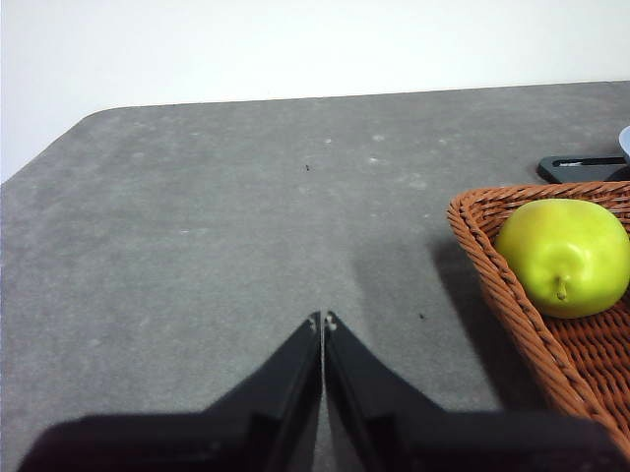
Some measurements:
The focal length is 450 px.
**Question:** is the green pear at <563, 256> closer than 10 cm to the camera
**Answer:** no

**Question:** Of the two, the basket at <512, 315> and the spot at <132, 241>, which is closest to the camera?
**Answer:** That's the basket at <512, 315>.

**Question:** how about the bare gray desk at <218, 217>, is it farther than 100 cm from the camera
**Answer:** no

**Question:** Estimate depth: the spot at <310, 226>. In cm, please.
**Answer:** The spot at <310, 226> sits about 40.2 cm away.

**Question:** Need to know how much deeper the spot at <572, 31> is than the spot at <579, 299>. In cm, please.
**Answer:** About 46.4 cm further away.

**Question:** Give me the range from the camera to the spot at <220, 56>. In cm, please.
**Answer:** It's roughly 68.3 cm from the lens.

**Question:** Looking at this photo, would you say the spot at <131, 241> is nearer to the camera than the spot at <337, 336>?
**Answer:** no

